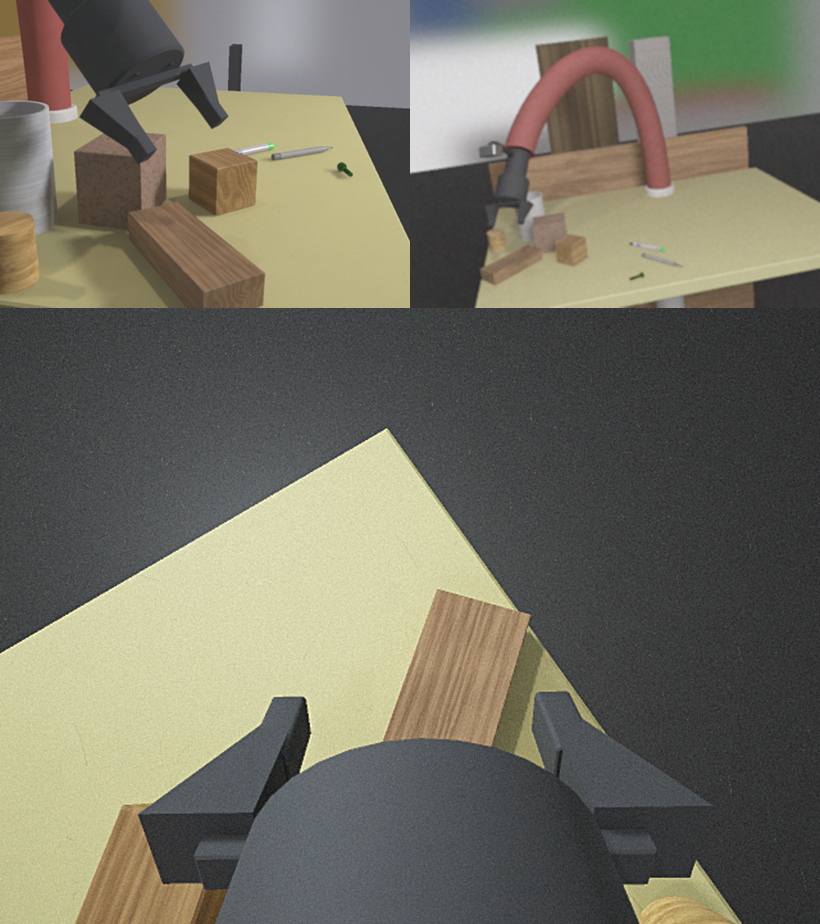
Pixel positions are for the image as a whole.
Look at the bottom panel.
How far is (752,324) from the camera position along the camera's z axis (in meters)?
1.207

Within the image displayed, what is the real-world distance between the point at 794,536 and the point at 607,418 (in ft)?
1.572

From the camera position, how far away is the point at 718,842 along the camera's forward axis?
34.62 inches

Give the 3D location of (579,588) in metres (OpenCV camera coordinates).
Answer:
(0.369, -0.060, 1.062)

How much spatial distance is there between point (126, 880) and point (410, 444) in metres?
1.181

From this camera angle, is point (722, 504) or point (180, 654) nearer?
point (180, 654)

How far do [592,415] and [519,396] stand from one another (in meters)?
0.187

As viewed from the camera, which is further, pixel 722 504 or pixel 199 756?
pixel 722 504

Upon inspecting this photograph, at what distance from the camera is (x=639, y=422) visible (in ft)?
3.828

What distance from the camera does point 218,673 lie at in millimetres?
275

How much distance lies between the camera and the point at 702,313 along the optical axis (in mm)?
1238

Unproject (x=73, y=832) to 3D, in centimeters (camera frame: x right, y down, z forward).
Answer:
(-17.8, 11.4, 25.8)

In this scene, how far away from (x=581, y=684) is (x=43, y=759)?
3.001 feet

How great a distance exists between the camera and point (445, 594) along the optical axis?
242mm

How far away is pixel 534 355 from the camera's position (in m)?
1.272

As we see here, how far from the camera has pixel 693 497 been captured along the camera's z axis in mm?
1089
